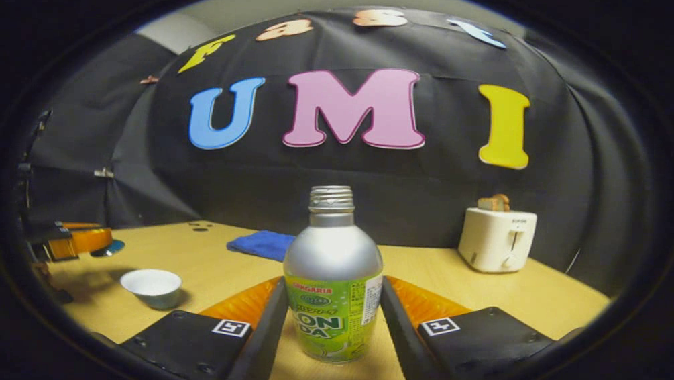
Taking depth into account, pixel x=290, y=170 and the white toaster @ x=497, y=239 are 54.3 cm apart.
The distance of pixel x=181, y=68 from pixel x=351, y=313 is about 98.0 cm.
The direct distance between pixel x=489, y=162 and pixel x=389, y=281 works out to 52.3 cm.
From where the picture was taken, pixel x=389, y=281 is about 13.0 cm away.
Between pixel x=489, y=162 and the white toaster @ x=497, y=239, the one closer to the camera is the white toaster @ x=497, y=239.
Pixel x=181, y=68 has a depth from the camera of 52.9 cm.
